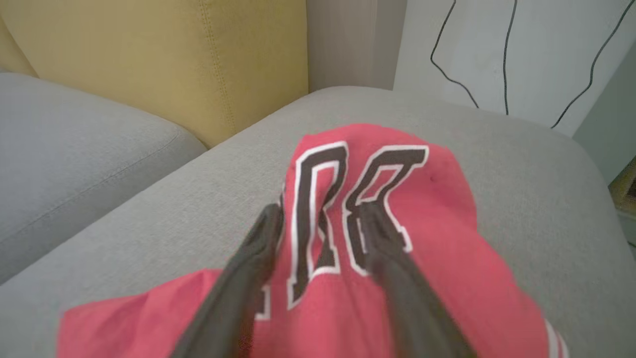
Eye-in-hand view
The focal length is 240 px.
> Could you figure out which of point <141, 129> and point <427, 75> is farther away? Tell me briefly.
Point <427, 75> is further away.
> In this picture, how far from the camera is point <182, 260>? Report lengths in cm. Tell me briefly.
19.4 centimeters from the camera.
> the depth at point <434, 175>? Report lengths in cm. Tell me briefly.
About 11.8 centimeters.
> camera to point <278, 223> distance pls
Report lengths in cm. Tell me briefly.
Close to 9.7 centimeters.
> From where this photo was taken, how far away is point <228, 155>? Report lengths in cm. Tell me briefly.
32.4 centimeters, roughly.
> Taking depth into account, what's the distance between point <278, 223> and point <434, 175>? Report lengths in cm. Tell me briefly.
Somewhere around 7.8 centimeters.
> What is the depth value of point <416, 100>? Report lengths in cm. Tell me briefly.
47.3 centimeters.
